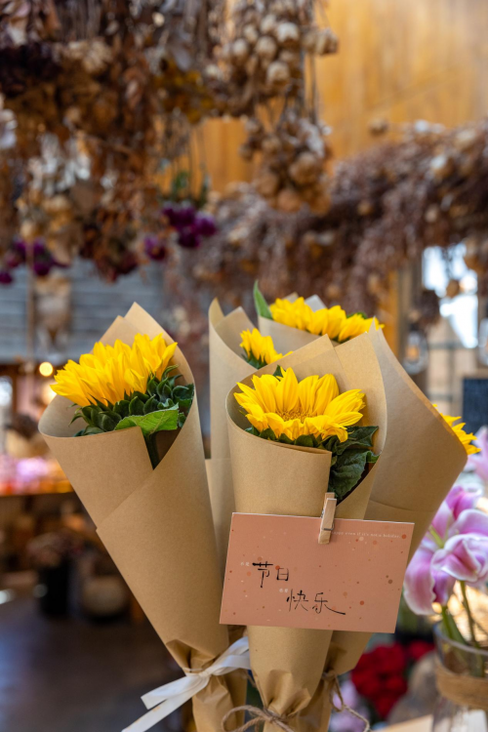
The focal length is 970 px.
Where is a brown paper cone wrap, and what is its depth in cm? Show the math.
Position in the image: (403, 472)
Edges: (353, 666), (383, 335)
Span in pixels = √((383 − 353)² + (666 − 335)²) = 332 px
Real span ≈ 26.1 cm
Depth = focal length × real span ÷ span in pixels = 970 × 26.1 ÷ 332 = 76.3 cm
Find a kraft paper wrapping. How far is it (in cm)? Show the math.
Position in the image: (220, 388)
Edges: (218, 301), (222, 574)
Span in pixels = √((222 − 218)² + (574 − 301)²) = 273 px
Real span ≈ 23.7 cm
Depth = focal length × real span ÷ span in pixels = 970 × 23.7 ÷ 273 = 84.2 cm
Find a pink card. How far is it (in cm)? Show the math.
Position in the image: (314, 574)
Edges: (226, 574), (404, 572)
Span in pixels = √((404 − 226)² + (574 − 572)²) = 178 px
Real span ≈ 12.9 cm
Depth = focal length × real span ÷ span in pixels = 970 × 12.9 ÷ 178 = 70.3 cm
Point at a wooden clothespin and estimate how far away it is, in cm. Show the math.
Position in the image: (327, 518)
Edges: (323, 543), (331, 493)
Span in pixels = √((331 − 323)² + (543 − 493)²) = 51 px
Real span ≈ 3.6 cm
Depth = focal length × real span ÷ span in pixels = 970 × 3.6 ÷ 51 = 68.5 cm
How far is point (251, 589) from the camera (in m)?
0.70
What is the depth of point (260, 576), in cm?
70.4
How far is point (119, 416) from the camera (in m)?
0.72
